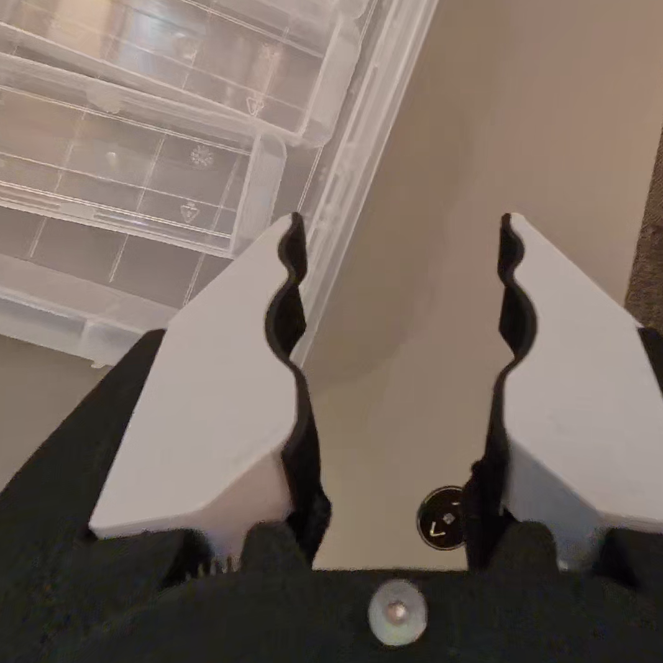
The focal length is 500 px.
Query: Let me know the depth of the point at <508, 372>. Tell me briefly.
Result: 3.2 inches from the camera.
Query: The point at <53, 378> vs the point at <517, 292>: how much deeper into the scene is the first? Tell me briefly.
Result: Close to 6.2 inches.
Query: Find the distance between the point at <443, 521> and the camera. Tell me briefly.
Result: Maybe 10.9 inches.
